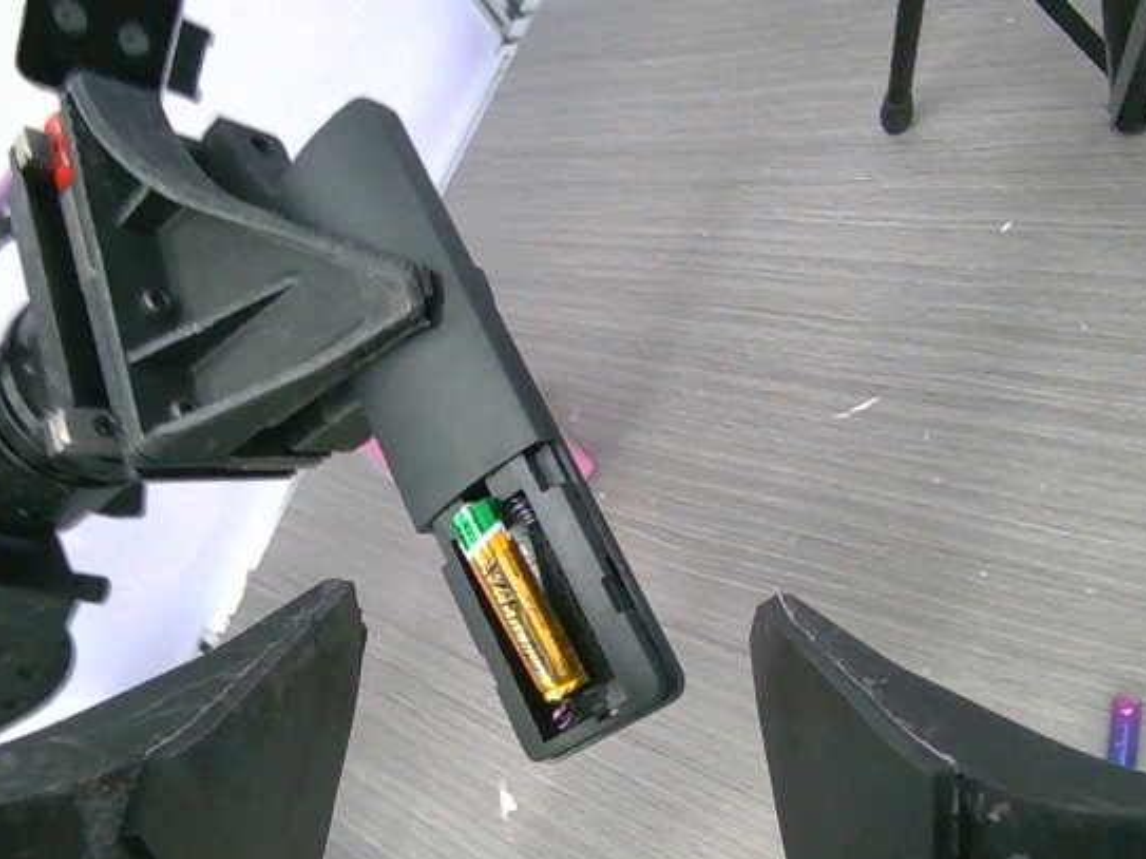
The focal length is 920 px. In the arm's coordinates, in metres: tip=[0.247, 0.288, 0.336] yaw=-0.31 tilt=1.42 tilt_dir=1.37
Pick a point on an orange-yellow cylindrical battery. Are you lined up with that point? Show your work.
Orange-yellow cylindrical battery: pixel (503, 575)
Spot straight below the gripper: (647, 662)
Error right in the picture: about -0.024 m
Error up in the picture: about 0.018 m
Picture right, in the arm's axes = (cos(yaw), sin(yaw)) = (cos(-0.31), sin(-0.31)) = (0.952, -0.305)
Picture up, in the arm's axes = (-sin(yaw), cos(yaw)) = (0.305, 0.952)
Move = error right * picture right + error up * picture up = -0.024 * (0.952, -0.305) + 0.018 * (0.305, 0.952) = (-0.017, 0.024) m
Target = tip + move = (0.247, 0.288) + (-0.017, 0.024) = (0.230, 0.312) m
Length of the move = sqrt((-0.017)^2 + 0.024^2) = 0.029 m
Lined up (within 0.02 m)? 0.029 >= 0.02, so no
